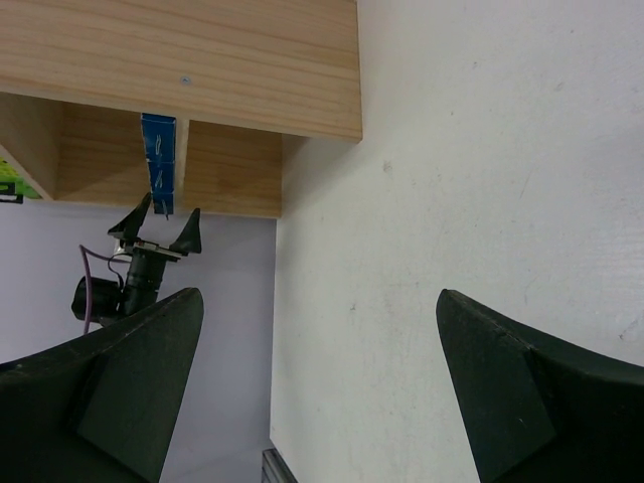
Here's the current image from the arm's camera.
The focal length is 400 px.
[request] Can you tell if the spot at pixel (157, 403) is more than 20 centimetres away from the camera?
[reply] nope
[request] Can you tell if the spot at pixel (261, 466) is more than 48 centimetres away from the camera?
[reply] yep
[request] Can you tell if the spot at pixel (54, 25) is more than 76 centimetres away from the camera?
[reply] nope
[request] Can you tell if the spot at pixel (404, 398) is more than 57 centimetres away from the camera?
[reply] nope
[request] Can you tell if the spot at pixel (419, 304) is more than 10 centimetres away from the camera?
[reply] yep
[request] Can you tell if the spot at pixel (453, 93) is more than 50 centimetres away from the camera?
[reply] nope
